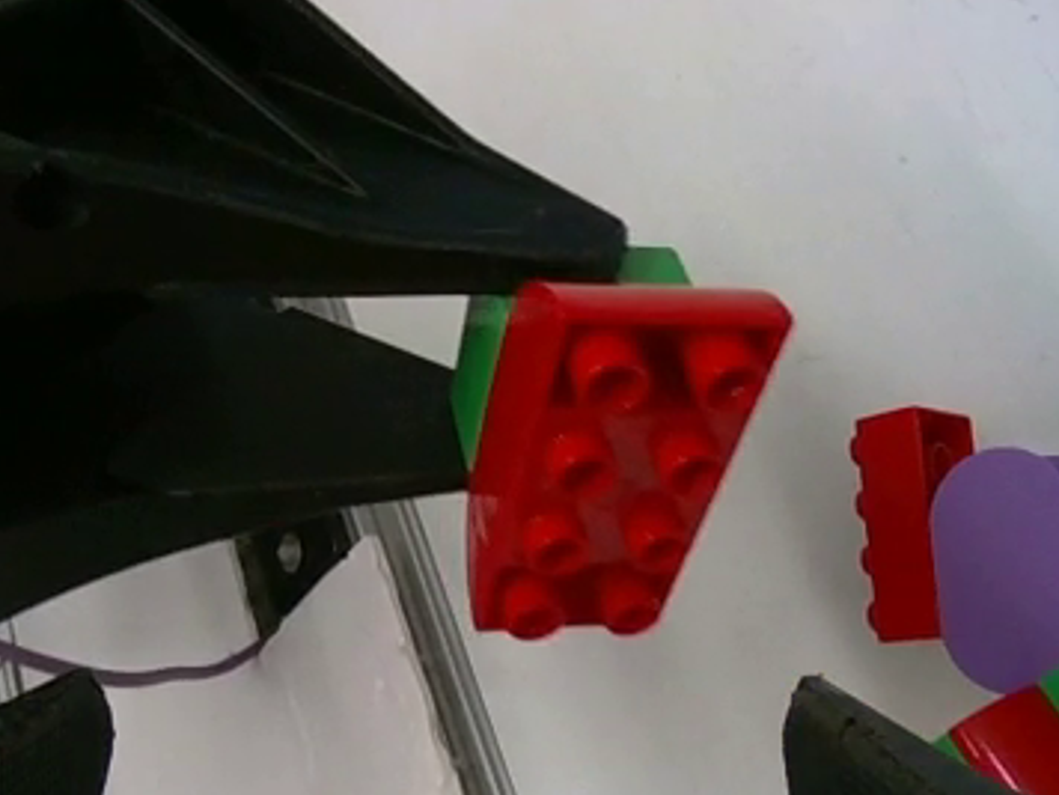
[request] What's the actual width across the red lego at (623, 400)? I need it in mm. Just the number.
[reply] 33
[request] please estimate depth for the small purple brick at (1012, 573)
I need it in mm. Just the number.
[reply] 294
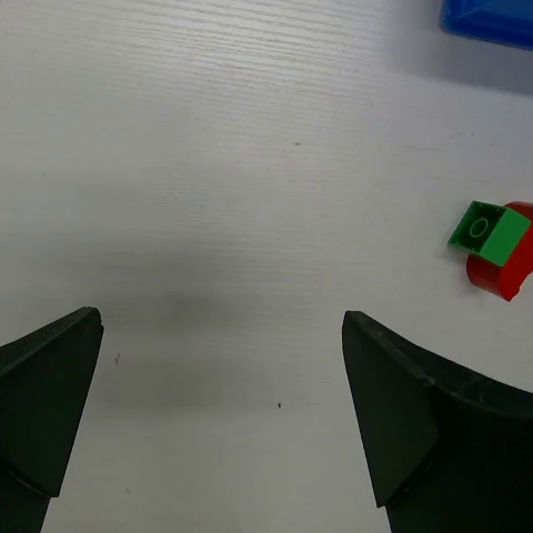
[request] What's the actual width across the green brick? I need it in mm. Just the number.
[reply] 36
[request] please estimate depth for the green brick
I need it in mm. Just the number.
[reply] 259
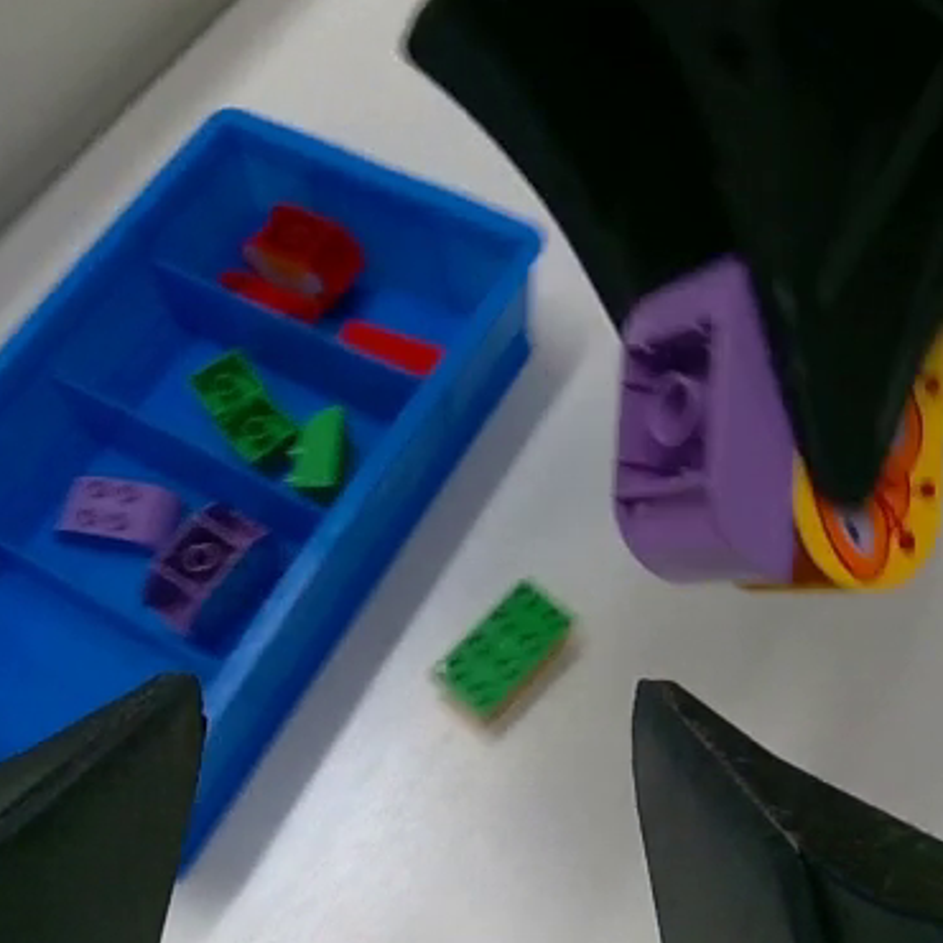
[request] What's the actual width across the small green studded plastic brick at (493, 666)? I need it in mm. Just the number.
[reply] 35
[request] please estimate depth for the small green studded plastic brick at (493, 666)
I need it in mm. Just the number.
[reply] 447
